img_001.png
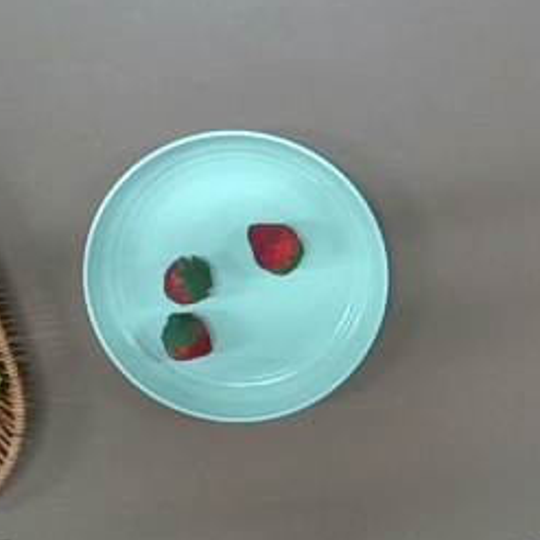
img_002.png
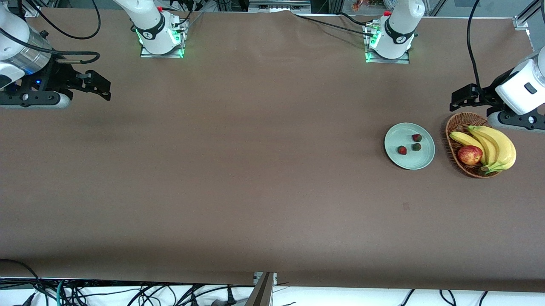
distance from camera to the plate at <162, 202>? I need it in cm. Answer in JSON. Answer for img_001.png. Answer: {"answer_cm": 56}
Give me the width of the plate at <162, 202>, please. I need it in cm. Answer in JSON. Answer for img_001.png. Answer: {"answer_cm": 20}
